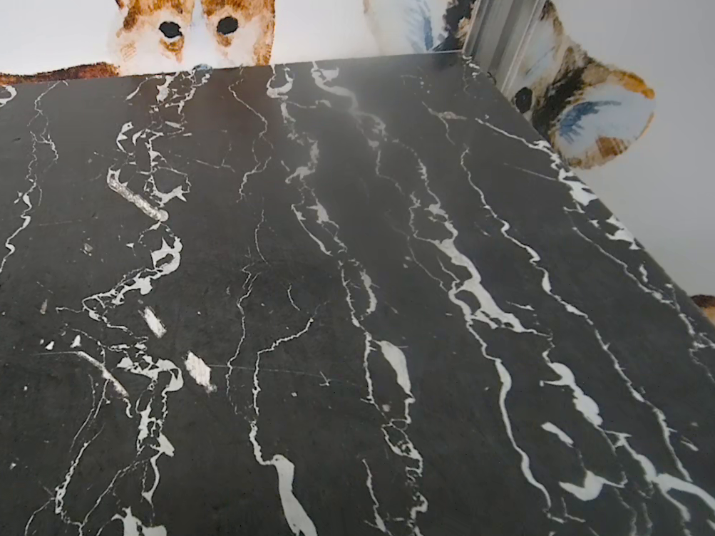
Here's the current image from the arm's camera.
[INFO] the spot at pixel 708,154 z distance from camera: 34.3 centimetres.
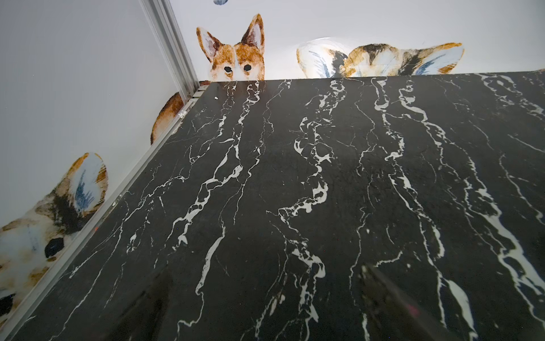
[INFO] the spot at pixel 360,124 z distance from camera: 27.3 centimetres.
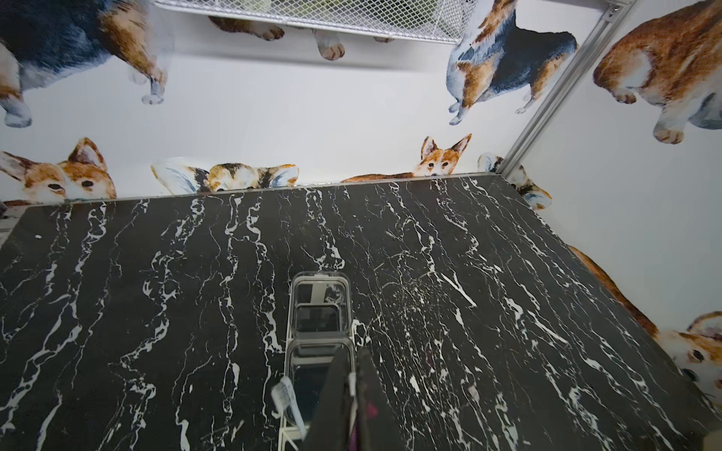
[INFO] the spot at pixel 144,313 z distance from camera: 37.0 centimetres.
